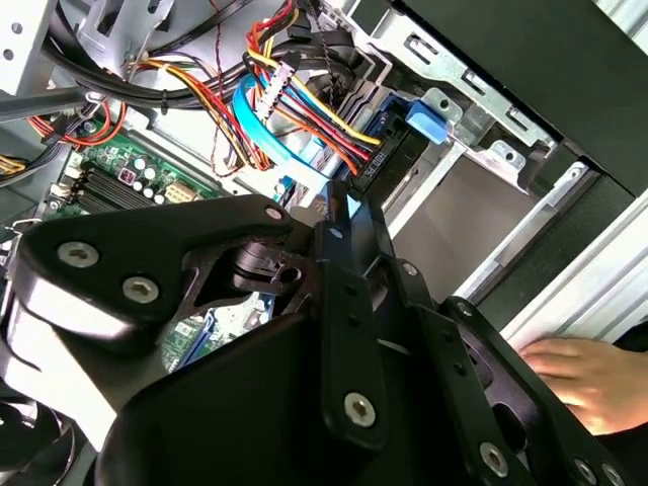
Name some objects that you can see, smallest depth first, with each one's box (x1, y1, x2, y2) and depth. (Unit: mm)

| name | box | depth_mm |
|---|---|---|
| white cable connector | [256, 61, 297, 123] | 141 |
| black cable bundle | [43, 5, 354, 109] | 188 |

